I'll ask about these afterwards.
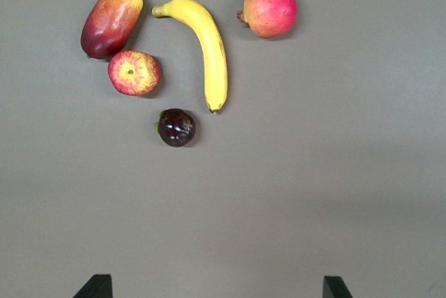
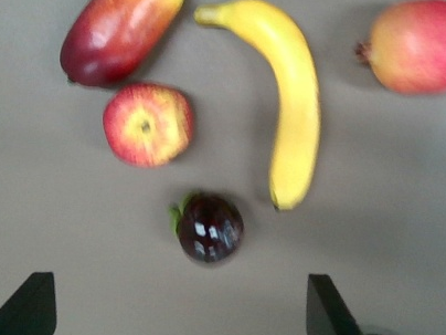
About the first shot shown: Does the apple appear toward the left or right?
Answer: left
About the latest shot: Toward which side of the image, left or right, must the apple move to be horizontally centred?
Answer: right
